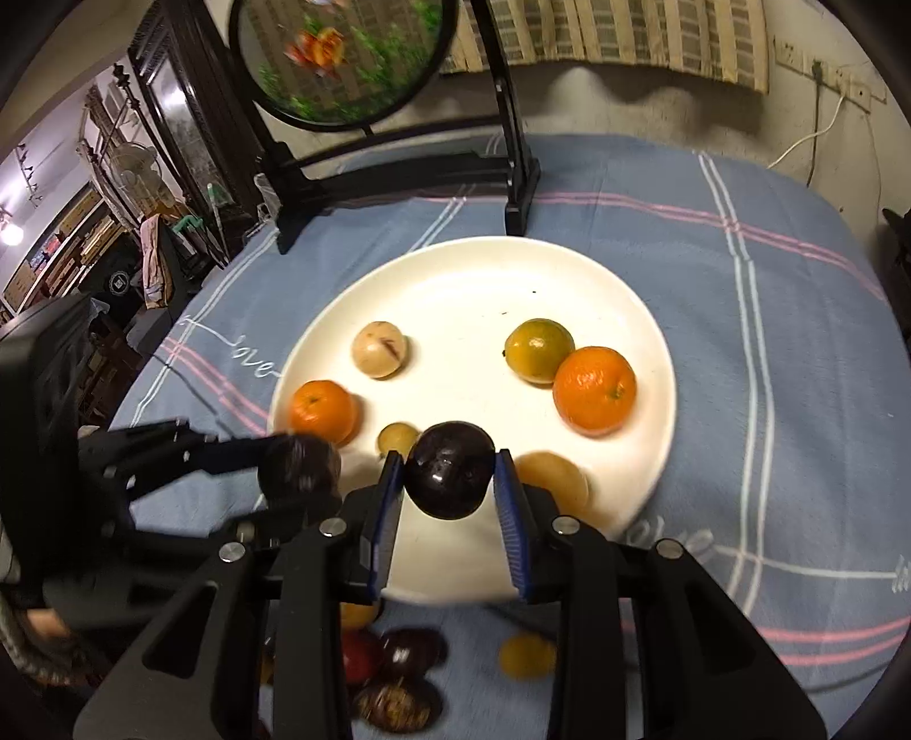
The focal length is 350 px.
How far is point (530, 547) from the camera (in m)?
0.072
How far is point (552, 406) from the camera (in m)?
0.204
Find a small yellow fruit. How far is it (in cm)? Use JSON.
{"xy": [539, 345], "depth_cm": 19.2}
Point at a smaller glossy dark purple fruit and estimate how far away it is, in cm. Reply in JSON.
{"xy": [413, 651], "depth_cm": 13.1}
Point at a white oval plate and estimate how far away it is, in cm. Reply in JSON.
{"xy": [456, 299], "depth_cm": 27.4}
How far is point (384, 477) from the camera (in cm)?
10.2
